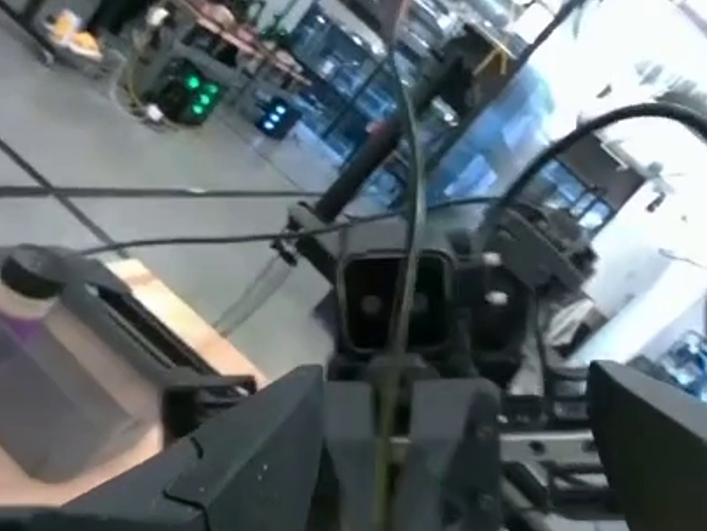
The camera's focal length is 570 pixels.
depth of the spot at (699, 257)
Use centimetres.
442.0 cm
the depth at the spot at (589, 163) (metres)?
4.530 m
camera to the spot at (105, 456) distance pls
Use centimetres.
47.7 cm
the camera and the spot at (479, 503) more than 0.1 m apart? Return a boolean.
true
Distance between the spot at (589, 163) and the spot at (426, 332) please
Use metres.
4.789 m
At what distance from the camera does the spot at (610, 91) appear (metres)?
3.867 m
